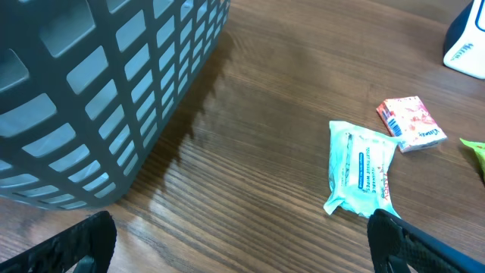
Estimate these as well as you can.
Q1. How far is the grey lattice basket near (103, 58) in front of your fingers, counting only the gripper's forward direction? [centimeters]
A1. about 6.0 cm

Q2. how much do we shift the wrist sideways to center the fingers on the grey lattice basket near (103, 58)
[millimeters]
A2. 72 mm left

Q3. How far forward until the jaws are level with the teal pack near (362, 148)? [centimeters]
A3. about 17.4 cm

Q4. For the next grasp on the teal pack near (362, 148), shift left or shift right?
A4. right

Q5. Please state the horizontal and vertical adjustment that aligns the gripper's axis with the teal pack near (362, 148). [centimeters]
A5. 13.6 cm right, 6.2 cm down

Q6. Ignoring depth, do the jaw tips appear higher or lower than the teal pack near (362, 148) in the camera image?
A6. lower

